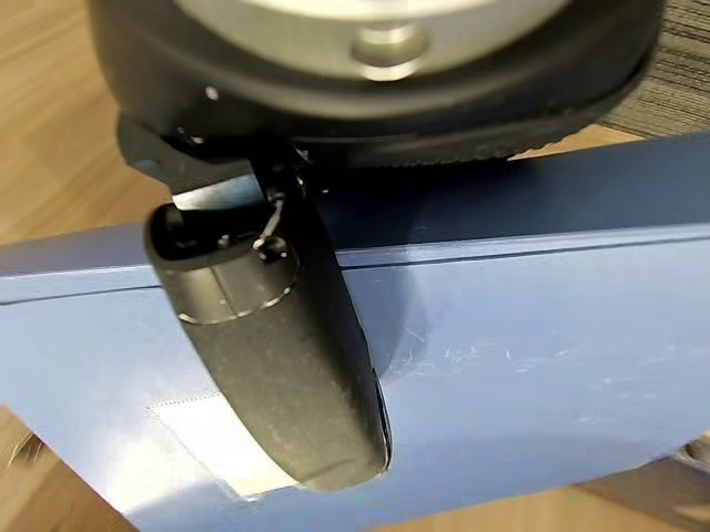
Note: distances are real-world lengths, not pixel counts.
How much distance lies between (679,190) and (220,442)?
173 mm

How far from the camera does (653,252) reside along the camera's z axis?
85 mm

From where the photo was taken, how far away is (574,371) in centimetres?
11.4

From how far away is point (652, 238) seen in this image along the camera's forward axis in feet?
0.273

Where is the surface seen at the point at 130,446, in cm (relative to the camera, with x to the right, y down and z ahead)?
(-8.7, 6.6, 12.9)

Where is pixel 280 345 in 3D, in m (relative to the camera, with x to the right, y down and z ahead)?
(-0.013, 0.013, 0.060)

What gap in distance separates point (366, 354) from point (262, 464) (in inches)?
3.76

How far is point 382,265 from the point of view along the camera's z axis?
0.283 feet

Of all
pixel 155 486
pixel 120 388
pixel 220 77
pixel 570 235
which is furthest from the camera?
pixel 155 486

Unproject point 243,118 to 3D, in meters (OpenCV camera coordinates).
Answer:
(-0.018, -0.026, 0.056)

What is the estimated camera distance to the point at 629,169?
0.103 metres

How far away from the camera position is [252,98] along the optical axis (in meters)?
0.054

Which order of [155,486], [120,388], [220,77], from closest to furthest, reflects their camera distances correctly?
1. [220,77]
2. [120,388]
3. [155,486]

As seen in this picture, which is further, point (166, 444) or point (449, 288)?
point (166, 444)

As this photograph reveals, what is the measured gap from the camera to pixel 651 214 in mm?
86

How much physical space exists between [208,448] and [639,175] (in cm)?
17.7

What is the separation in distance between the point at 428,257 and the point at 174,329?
0.075 meters

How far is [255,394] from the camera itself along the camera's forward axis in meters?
0.065

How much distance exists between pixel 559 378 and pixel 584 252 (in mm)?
54

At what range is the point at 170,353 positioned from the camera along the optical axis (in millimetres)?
102

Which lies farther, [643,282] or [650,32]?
[643,282]

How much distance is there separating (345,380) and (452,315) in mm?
42

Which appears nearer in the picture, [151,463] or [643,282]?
[643,282]
